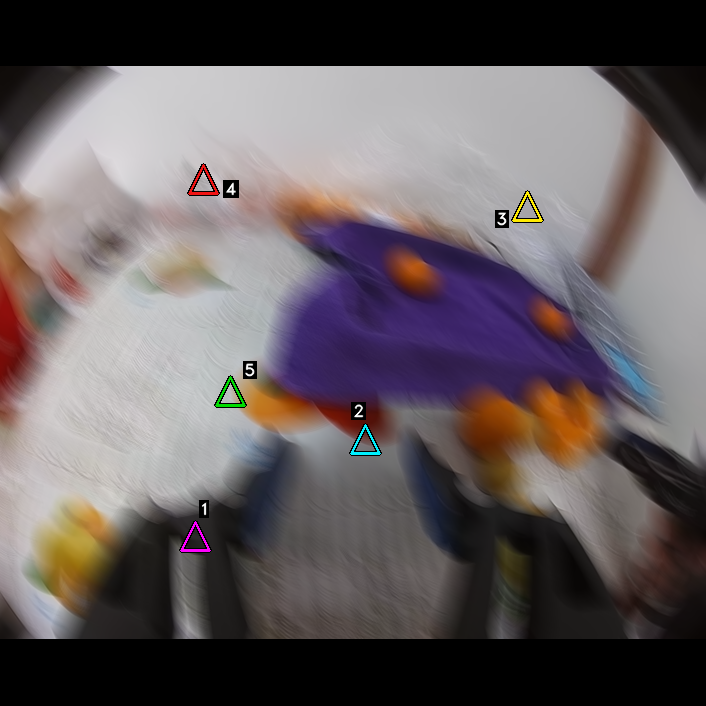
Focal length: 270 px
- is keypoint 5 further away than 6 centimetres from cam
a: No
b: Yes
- b
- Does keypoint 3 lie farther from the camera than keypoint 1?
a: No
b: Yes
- b
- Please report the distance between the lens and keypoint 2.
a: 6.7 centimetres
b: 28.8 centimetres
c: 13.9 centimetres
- c
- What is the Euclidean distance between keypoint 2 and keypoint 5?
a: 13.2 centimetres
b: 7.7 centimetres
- b
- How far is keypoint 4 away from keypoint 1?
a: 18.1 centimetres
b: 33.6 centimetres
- b
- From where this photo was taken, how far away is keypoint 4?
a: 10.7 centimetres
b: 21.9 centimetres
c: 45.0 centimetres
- b
